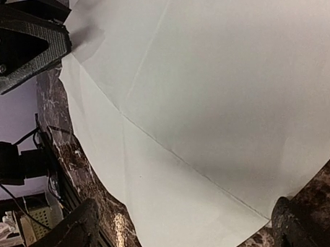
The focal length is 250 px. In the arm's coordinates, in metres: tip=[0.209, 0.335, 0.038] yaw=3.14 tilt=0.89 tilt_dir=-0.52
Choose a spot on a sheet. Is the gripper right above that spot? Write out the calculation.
Sheet: at (250, 95)
Spot straight below the gripper: (232, 189)
Error right in the image ~ 0.009 m
Error up in the image ~ 0.048 m
Image right, in the arm's axes = (cos(yaw), sin(yaw)) = (cos(3.14), sin(3.14)) = (-1.000, 0.002)
Image up, in the arm's axes = (-sin(yaw), cos(yaw)) = (-0.002, -1.000)
Move = error right * image right + error up * image up = 0.009 * (-1.000, 0.002) + 0.048 * (-0.002, -1.000) = (-0.009, -0.048) m
Target = tip + move = (0.209, 0.335) + (-0.009, -0.048) = (0.200, 0.287) m
Distance to move = sqrt((-0.009)**2 + (-0.048)**2) = 0.049 m
Lined up (within 0.02 m)? 0.049 >= 0.02, so no
